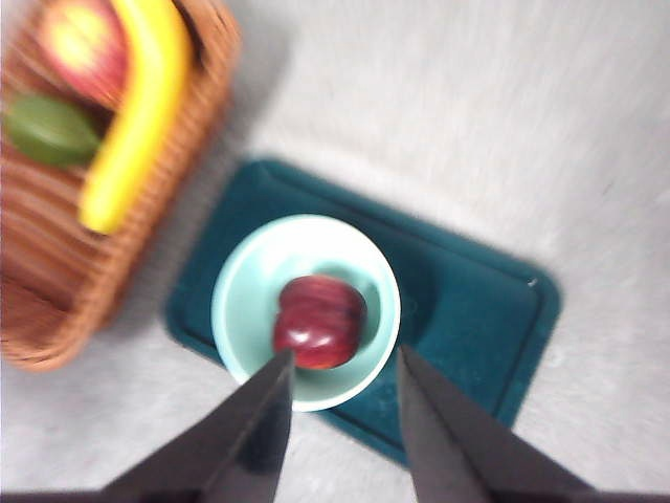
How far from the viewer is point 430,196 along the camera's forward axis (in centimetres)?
36.1

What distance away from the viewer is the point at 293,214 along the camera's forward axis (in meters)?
0.376

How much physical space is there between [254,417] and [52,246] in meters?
0.384

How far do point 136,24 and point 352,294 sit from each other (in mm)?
242

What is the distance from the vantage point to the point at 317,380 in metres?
0.313

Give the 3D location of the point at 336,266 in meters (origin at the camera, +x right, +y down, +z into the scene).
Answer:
(-0.005, 0.012, 0.344)

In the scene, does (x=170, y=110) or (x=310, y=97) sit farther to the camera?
(x=310, y=97)

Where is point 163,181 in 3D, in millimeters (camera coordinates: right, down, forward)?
(-126, -48, 333)

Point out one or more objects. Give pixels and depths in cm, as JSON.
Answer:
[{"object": "dark tray", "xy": [472, 314], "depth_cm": 33.3}, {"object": "plum", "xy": [319, 322], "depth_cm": 30.0}, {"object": "pale green bowl", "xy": [243, 284], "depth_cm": 32.8}]

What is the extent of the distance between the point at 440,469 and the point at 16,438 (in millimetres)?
417

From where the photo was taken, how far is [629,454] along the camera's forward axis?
0.302m

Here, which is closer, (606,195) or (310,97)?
(606,195)

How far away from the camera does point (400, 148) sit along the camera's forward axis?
374 mm

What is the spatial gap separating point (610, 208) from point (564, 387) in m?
0.130

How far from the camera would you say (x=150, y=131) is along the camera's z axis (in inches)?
13.53

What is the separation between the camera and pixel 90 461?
1.187 feet

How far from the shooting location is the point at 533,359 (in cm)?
32.0

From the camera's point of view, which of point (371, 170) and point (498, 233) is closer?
point (498, 233)
